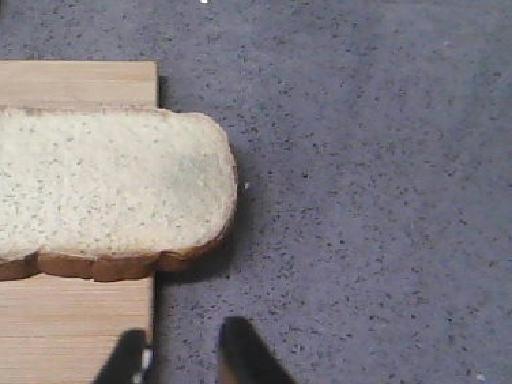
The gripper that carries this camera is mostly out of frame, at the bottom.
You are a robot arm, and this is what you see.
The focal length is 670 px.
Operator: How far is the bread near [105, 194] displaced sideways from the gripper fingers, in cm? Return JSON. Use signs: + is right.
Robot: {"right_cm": -4.2}
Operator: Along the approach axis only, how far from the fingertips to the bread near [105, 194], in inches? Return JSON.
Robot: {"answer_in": 8.8}
